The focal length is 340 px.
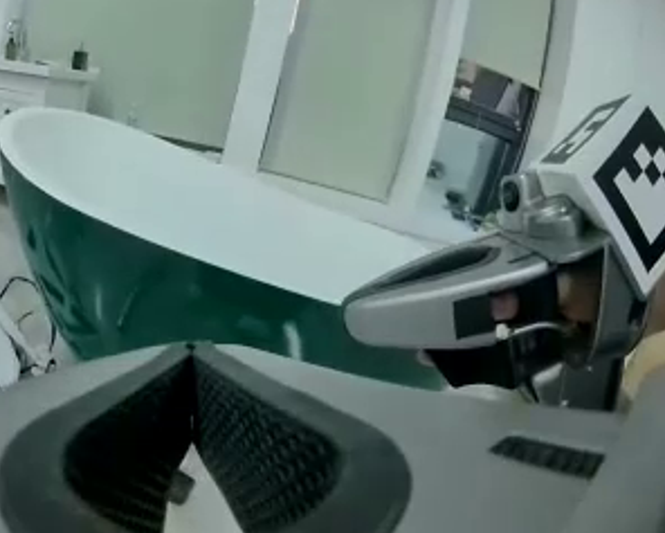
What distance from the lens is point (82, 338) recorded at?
0.57 m

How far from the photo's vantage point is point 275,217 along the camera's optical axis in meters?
1.10

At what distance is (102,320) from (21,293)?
607 mm

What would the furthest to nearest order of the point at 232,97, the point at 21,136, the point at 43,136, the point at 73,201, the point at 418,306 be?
the point at 232,97, the point at 43,136, the point at 21,136, the point at 73,201, the point at 418,306

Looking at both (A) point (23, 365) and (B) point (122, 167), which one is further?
(B) point (122, 167)

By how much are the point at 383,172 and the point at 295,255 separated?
3.742ft

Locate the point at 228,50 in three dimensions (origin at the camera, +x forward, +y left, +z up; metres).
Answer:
(1.596, 0.510, 1.203)

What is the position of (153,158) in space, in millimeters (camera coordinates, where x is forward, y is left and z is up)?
(916, 541, 327)

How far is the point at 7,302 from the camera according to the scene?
0.73m

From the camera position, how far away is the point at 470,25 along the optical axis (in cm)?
177.8

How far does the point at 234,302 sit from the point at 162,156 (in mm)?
663

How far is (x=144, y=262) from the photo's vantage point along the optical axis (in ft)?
1.54

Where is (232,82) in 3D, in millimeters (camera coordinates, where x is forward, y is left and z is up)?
(1687, 509, 1040)

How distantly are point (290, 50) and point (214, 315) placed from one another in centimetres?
164.9

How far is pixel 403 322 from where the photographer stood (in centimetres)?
17.1

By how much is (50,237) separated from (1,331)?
1.237 feet

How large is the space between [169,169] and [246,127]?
89.1 centimetres

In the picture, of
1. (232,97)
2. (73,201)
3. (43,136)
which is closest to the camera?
(73,201)

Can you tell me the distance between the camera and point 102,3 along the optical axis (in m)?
1.27

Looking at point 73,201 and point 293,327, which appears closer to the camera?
point 73,201

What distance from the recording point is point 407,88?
1847 mm

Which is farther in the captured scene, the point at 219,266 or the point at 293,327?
the point at 293,327

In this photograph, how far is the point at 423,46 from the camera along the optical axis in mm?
1756
